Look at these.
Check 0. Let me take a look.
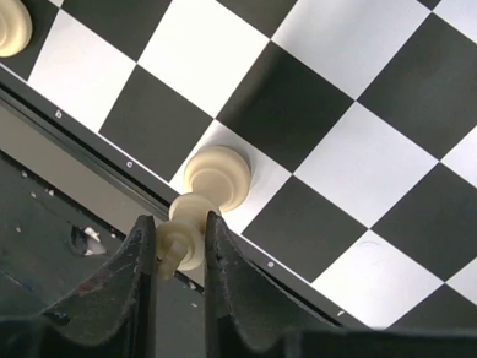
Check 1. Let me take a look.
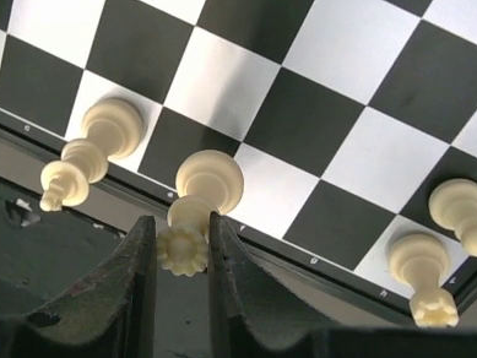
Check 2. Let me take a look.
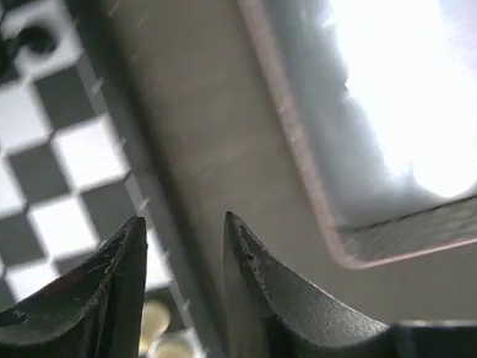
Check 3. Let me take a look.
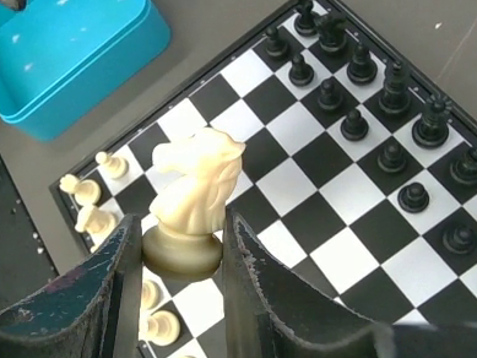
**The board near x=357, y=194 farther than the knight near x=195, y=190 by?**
242mm.

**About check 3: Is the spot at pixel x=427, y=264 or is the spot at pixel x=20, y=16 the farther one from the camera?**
The spot at pixel x=20, y=16.

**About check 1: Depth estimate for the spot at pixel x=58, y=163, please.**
153mm.

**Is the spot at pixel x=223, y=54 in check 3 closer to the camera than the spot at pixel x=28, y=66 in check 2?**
No.

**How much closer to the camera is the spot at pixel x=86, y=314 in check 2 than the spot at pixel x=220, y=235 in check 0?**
51mm.

